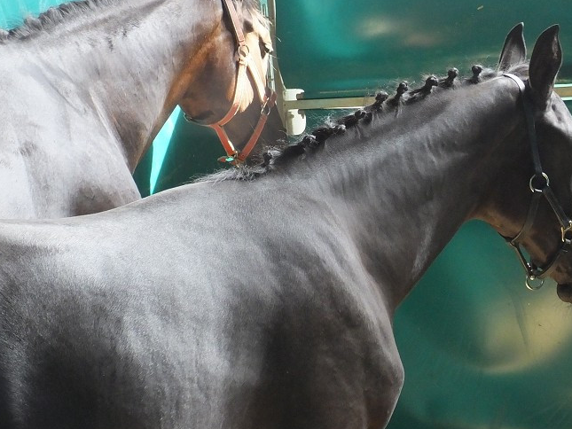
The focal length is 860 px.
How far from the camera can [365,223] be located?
227 centimetres

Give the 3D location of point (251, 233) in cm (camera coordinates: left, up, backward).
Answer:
(8, -4, -201)

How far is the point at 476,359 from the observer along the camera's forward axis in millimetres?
3840

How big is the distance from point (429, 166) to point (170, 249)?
2.75ft

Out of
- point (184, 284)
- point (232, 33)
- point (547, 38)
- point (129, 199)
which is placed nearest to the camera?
point (184, 284)

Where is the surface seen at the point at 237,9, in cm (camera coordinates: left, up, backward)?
(20, 85, -351)

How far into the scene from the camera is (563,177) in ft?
7.93

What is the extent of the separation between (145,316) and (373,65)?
247cm

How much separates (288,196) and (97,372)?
746 mm

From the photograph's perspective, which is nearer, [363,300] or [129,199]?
[363,300]

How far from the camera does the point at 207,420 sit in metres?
1.77

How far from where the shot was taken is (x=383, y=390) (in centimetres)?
211

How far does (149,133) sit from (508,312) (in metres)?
1.71

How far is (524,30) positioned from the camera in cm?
350

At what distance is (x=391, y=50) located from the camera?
12.5 feet

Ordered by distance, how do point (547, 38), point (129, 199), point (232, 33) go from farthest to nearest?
point (232, 33) → point (129, 199) → point (547, 38)

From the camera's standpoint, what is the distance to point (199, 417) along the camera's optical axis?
1.75 m

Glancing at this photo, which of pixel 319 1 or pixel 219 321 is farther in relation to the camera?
pixel 319 1

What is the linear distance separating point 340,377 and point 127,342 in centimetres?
57

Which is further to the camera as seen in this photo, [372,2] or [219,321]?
[372,2]

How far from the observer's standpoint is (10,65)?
2.83m

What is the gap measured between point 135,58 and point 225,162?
3.46 ft

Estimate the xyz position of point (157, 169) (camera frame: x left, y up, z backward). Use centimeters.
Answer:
(60, 21, -400)
